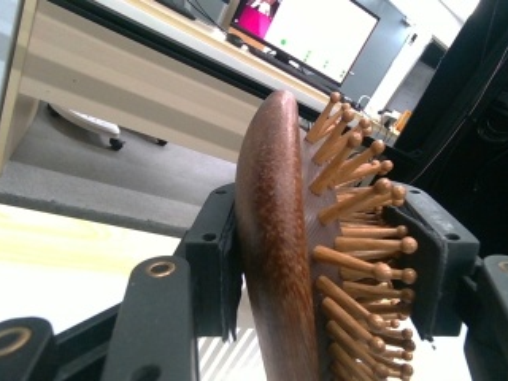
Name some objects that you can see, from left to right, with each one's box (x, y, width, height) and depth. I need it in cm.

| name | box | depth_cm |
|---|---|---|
| white office chair base | [48, 103, 76, 48] | 166.2 |
| computer monitor | [230, 0, 148, 86] | 161.8 |

